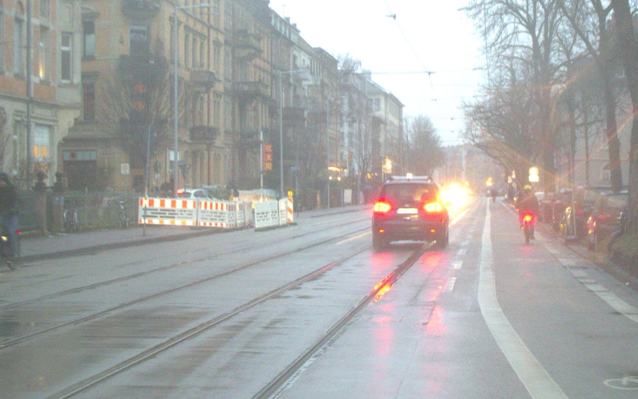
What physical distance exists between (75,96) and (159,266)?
13196mm

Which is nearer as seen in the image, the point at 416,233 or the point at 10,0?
the point at 416,233

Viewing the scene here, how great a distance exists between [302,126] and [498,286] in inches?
1169

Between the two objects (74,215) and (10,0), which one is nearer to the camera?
(74,215)

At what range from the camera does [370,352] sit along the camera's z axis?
12799 millimetres

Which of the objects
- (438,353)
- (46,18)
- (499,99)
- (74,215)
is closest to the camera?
(438,353)

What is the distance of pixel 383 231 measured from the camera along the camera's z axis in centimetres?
3419

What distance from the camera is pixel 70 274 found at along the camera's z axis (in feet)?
164

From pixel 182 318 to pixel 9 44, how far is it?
12.9m

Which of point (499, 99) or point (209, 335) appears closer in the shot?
point (499, 99)

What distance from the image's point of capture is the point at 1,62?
52.5m

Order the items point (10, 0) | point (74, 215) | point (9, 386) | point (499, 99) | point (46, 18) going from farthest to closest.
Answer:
1. point (46, 18)
2. point (10, 0)
3. point (74, 215)
4. point (499, 99)
5. point (9, 386)

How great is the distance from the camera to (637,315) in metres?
16.9

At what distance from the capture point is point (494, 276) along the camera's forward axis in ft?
78.6

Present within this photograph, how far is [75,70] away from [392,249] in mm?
30194

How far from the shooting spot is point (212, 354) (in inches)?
1990

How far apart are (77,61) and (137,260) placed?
1419 centimetres

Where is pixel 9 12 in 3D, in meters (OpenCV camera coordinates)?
(-12.00, -7.19, 54.11)

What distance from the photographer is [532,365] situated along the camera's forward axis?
38.9 ft

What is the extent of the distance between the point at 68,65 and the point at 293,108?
44.7ft

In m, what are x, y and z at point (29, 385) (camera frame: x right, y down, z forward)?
(-2.24, 1.43, 10.78)

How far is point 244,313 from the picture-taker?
50.8 metres

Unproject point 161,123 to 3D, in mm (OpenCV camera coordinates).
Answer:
(-5736, -2724, 50656)
